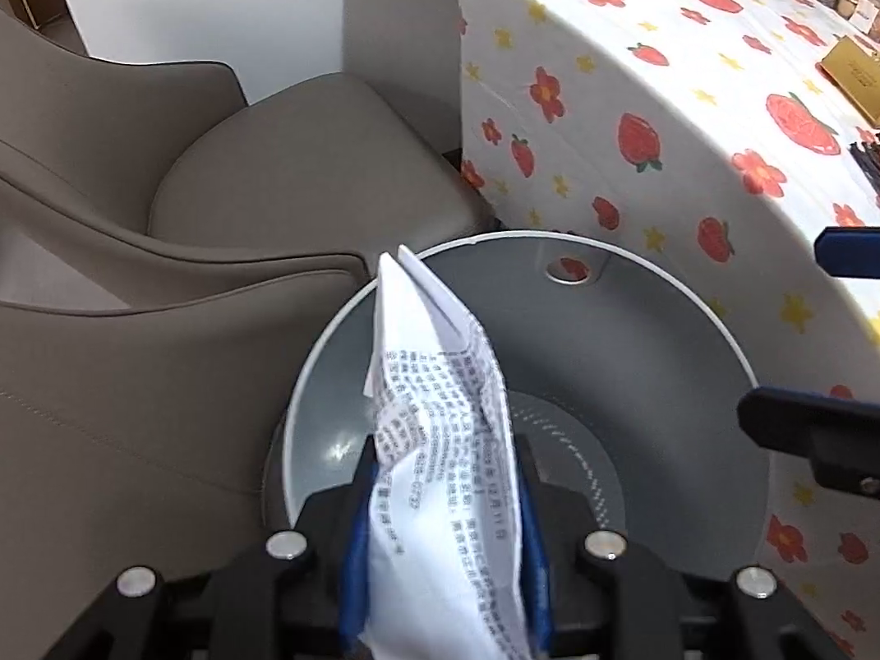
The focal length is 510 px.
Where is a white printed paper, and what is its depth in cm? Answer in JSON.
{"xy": [445, 636], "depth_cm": 7.4}
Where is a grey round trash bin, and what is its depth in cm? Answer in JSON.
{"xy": [624, 376], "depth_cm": 31.9}
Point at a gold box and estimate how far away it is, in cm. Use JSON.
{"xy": [838, 62], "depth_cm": 35.5}
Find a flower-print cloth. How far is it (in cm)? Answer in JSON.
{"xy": [651, 109], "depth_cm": 33.3}
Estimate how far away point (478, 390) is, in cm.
10.3
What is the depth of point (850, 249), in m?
0.127
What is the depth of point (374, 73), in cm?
81.8
